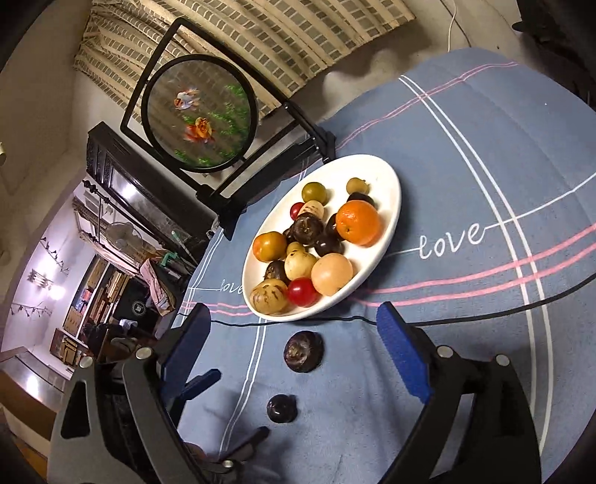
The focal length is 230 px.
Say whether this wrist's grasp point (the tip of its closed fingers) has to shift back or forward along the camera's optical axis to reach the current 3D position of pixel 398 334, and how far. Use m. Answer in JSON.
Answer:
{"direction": "back", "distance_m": 0.042}

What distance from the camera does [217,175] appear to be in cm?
142.5

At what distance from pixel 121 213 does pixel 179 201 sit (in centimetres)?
73.6

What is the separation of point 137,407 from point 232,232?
58.4 centimetres

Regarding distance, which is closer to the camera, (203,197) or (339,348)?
(339,348)

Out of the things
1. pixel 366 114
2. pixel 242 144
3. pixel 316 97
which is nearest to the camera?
pixel 366 114

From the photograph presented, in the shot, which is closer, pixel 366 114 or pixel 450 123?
pixel 450 123

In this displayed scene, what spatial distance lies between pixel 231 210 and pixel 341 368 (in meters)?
0.540

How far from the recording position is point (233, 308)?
1.221ft

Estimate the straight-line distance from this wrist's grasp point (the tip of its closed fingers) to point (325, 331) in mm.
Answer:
109

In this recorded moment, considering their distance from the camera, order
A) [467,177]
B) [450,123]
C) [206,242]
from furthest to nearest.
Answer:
[206,242] → [450,123] → [467,177]

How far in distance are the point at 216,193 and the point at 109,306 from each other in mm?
4618

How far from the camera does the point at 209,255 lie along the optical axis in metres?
0.607

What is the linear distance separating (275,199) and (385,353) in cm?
40.2

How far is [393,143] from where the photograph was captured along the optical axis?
295 millimetres

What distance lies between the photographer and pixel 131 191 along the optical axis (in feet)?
4.722

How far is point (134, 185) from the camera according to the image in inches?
53.32

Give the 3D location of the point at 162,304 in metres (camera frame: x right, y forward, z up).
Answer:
(-1.285, 1.899, -0.593)

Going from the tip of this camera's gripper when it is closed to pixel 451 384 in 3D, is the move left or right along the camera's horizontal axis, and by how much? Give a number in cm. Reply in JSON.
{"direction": "right", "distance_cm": 5.0}

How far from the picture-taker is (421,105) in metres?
0.280

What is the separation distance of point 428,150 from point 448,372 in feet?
0.859

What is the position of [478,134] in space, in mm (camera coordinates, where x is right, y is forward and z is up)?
(209, 176, 123)

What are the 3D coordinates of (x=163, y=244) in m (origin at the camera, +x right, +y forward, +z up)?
(-1.231, 1.890, -0.015)

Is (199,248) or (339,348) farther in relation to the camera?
(199,248)

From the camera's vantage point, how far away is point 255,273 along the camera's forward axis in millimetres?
348

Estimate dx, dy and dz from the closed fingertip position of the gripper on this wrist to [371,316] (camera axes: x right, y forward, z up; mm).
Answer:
(67, 60, -29)

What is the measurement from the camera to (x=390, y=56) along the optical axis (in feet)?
2.176
